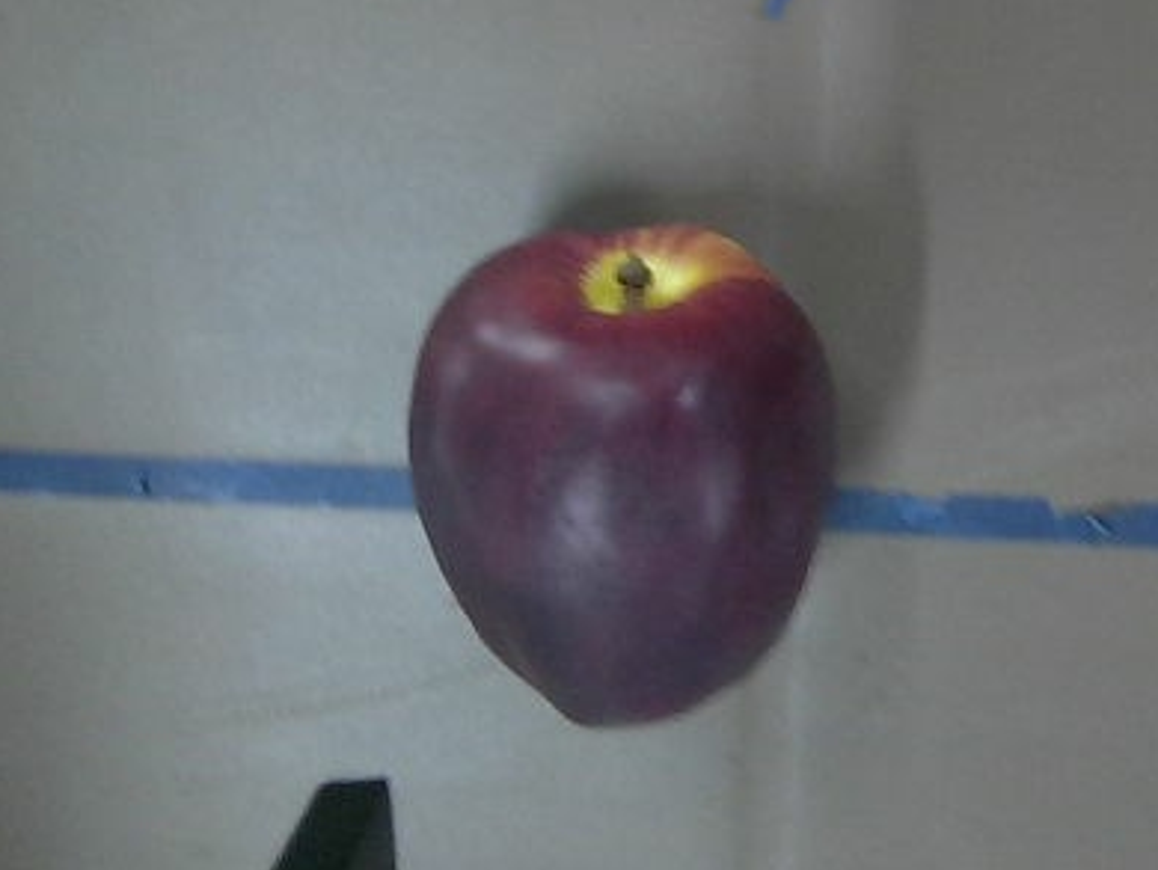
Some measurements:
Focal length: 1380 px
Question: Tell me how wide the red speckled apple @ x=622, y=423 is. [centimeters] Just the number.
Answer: 7.2

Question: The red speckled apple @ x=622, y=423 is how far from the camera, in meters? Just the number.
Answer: 0.218

